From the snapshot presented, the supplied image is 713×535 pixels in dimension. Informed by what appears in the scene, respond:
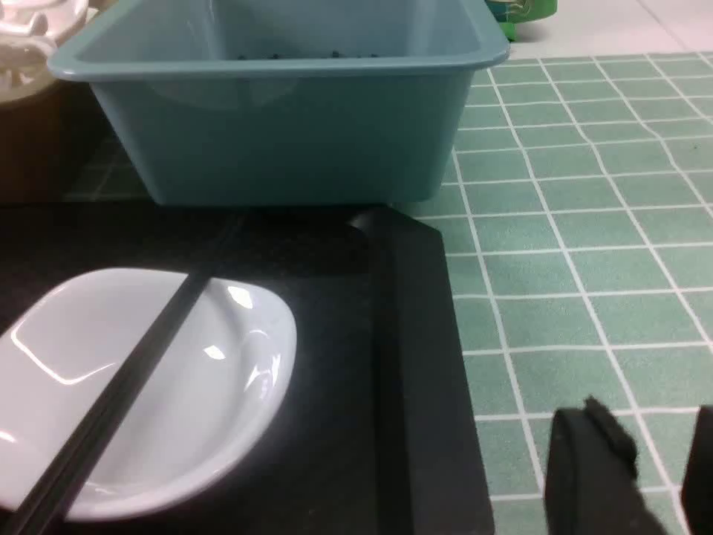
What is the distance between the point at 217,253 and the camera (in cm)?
38.4

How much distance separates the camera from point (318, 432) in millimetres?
283

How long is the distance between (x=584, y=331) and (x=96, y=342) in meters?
0.23

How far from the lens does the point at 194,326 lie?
0.32 metres

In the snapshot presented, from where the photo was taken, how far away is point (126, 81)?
0.33m

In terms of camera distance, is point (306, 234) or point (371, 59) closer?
point (371, 59)

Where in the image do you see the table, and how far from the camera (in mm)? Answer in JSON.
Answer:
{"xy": [648, 223], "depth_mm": 392}

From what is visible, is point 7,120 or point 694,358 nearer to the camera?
point 694,358

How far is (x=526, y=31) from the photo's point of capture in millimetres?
652

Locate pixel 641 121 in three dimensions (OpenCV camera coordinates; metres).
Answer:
(0.211, -0.108, 0.493)

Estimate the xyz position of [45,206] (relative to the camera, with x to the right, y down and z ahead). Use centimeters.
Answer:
(-19.1, -3.8, 43.0)

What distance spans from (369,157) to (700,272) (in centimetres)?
18.9

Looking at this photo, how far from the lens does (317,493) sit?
260 mm

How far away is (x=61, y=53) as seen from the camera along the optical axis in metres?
0.35

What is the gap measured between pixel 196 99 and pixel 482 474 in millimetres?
227

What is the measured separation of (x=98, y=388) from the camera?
30.6cm

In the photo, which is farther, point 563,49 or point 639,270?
point 563,49

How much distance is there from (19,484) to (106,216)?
0.20m
